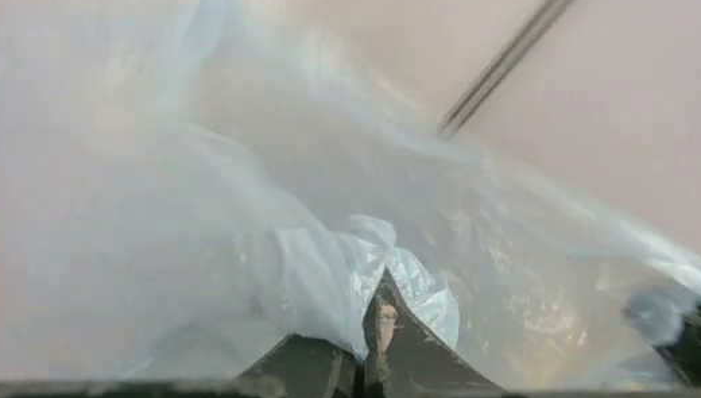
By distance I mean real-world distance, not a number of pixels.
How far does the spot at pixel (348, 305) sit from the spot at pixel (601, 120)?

~857 millimeters

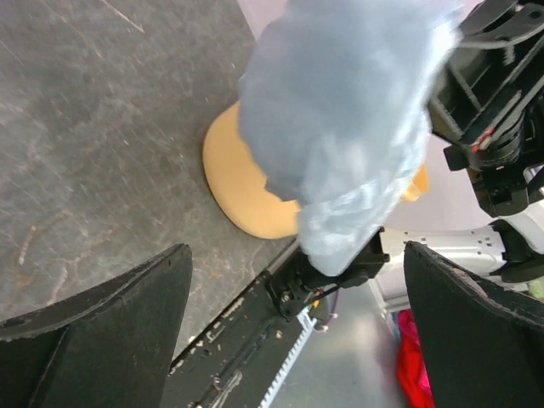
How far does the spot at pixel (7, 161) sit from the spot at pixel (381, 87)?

~309 millimeters

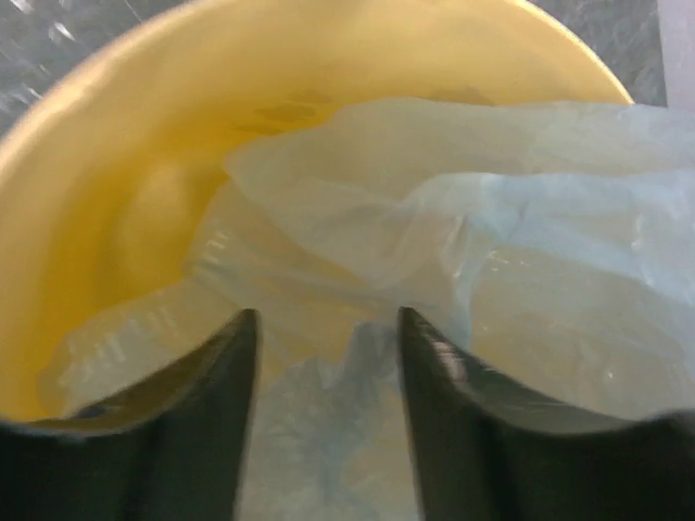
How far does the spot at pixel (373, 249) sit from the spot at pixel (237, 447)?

~72 millimeters

